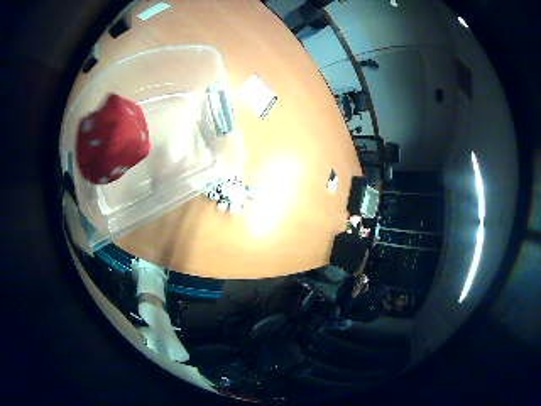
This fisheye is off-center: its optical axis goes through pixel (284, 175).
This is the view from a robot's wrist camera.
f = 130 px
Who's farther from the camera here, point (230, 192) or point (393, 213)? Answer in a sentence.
As for point (230, 192) and point (393, 213), the farther away is point (393, 213).

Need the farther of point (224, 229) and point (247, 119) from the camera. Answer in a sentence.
Of the two, point (224, 229) and point (247, 119), the farther is point (247, 119).

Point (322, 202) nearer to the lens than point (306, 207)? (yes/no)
No

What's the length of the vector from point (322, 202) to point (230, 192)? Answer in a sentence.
Measured in 3D, the distance from point (322, 202) to point (230, 192) is 690 millimetres.

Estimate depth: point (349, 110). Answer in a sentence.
Point (349, 110) lies at roughly 2303 millimetres from the camera.

